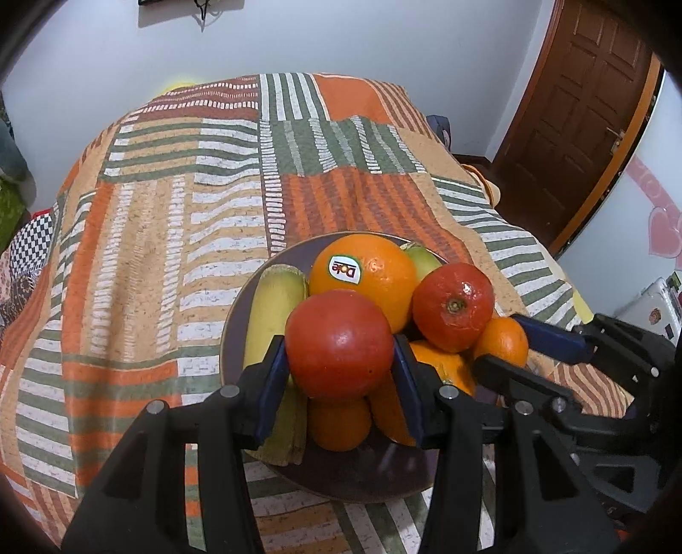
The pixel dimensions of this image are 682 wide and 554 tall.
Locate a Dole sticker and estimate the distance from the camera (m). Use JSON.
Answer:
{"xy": [344, 270], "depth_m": 0.136}

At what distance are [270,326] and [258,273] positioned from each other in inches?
2.11

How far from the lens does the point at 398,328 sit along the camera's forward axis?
142mm

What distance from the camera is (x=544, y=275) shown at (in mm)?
265

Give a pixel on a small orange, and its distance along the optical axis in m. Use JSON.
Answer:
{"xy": [501, 341], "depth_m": 0.109}

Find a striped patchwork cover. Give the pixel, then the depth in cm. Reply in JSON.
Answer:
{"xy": [170, 238], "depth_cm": 20.3}

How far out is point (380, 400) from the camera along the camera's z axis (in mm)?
124

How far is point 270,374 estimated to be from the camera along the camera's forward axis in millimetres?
88

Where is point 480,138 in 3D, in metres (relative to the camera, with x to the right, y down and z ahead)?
(1.074, -1.061, 1.627)

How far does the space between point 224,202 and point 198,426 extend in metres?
0.214

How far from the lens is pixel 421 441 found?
6.4cm

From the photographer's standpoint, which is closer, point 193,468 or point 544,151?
point 193,468

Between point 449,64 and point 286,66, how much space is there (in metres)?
0.914

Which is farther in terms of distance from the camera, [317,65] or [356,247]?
[317,65]

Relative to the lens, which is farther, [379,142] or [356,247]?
[379,142]

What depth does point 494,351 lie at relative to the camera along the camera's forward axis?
11.0 cm

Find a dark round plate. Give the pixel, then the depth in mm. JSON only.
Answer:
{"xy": [239, 315], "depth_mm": 157}

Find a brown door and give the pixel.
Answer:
(575,111)

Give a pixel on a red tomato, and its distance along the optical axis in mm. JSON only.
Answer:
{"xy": [338, 343], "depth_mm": 95}

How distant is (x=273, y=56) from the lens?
759mm

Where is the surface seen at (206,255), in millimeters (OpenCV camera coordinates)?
(-108, -16, 191)

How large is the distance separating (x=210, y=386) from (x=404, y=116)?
1.614 feet

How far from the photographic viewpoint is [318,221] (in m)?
0.236
